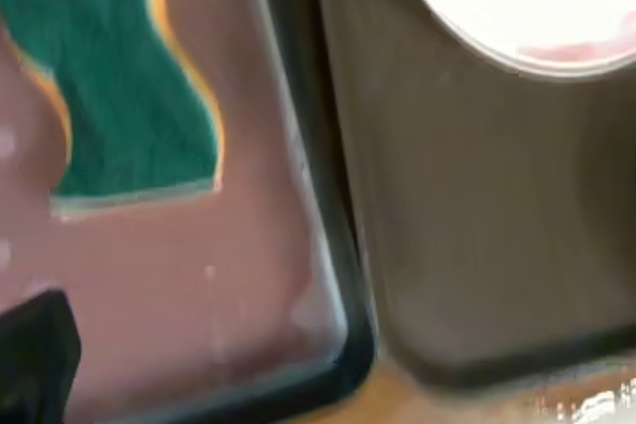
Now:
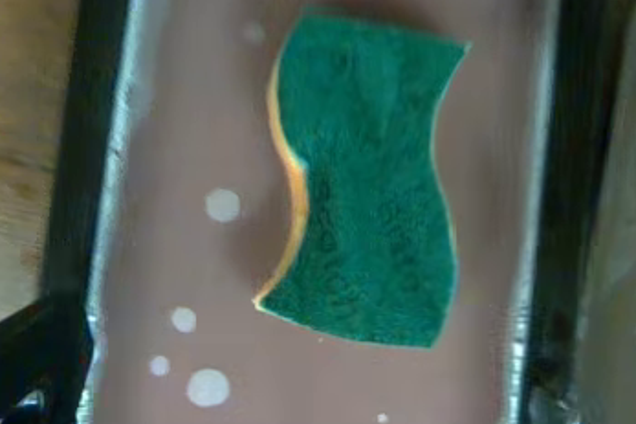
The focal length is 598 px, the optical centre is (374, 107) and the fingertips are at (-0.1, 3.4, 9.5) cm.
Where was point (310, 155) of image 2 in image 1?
[50, 60]
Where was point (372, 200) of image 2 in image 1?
[117, 80]
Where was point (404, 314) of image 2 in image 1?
[177, 164]
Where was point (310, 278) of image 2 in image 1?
[86, 163]
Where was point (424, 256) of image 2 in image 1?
[177, 111]
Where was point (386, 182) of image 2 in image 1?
[125, 63]
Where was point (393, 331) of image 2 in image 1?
[171, 178]
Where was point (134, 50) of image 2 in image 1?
out of view
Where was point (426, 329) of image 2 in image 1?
[200, 169]
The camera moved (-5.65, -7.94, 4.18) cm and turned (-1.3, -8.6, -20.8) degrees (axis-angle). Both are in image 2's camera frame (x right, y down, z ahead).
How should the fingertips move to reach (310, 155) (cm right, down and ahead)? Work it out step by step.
Same point in image 1: (50, 60)
Lens distortion: small
Corrected for the turn = (50, 60) rotated by (1.3, 8.6, 20.8) degrees = (192, -40)
Parallax in y = -40 - 155 = -195 px
Pixels from centre = -40 - 107 = -147 px
Depth = (focal length * move down - pixels from centre * move ahead) / parallax = (598 * (-7.94) - (-147) * 4.18) / (-195) = (-4748.12 - (-614.46)) / (-195) = -4133.66 / (-195) = 21.2 cm
Right of the camera = (x - centre x) * depth / focal length = (310 - 374) * 21.2 / 598 = -2.3 cm
Down from the camera = (y - centre y) * depth / focal length = (155 - 107) * 21.2 / 598 = 1.7 cm
Offset = (right, down, depth) - fingertips = (-2.3, 1.7, 21.2) - (-0.1, 3.4, 9.5) = (-2.2, -1.7, 11.7) cm
Between the fingers? no
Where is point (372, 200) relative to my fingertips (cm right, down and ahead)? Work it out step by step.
Same point in image 1: (117, 80)
Lens distortion: small
Corrected for the turn = (117, 80) rotated by (1.3, 8.6, 20.8) degrees = (242, -2)
Parallax in y = -2 - 200 = -202 px
Pixels from centre = -2 - 107 = -109 px
Depth = (focal length * move down - pixels from centre * move ahead) / parallax = (598 * (-7.94) - (-109) * 4.18) / (-202) = (-4748.12 - (-455.62)) / (-202) = -4292.5 / (-202) = 21.2 cm
Right of the camera = (x - centre x) * depth / focal length = (372 - 374) * 21.2 / 598 = -0.1 cm
Down from the camera = (y - centre y) * depth / focal length = (200 - 107) * 21.2 / 598 = 3.3 cm
Offset = (right, down, depth) - fingertips = (-0.1, 3.3, 21.2) - (-0.1, 3.4, 9.5) = (0.0, -0.1, 11.7) cm
Between the fingers? no
